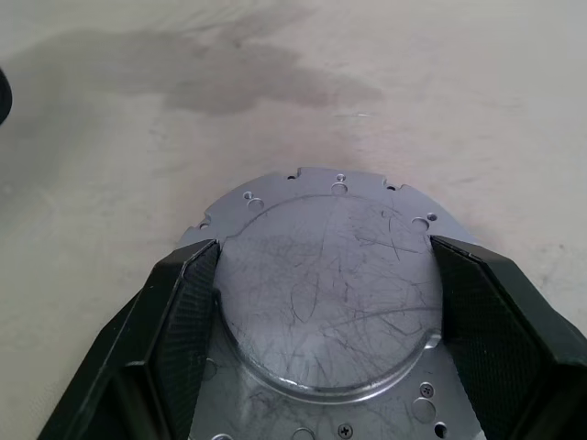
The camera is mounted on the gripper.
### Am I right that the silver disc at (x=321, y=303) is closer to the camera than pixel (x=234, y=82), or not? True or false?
True.

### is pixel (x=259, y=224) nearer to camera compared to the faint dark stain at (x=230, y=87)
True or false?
True.

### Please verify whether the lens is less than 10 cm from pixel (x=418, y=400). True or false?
True.

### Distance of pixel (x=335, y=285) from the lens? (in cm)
Looks like 9.4 cm.

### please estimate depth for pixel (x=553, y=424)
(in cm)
5.7 cm.

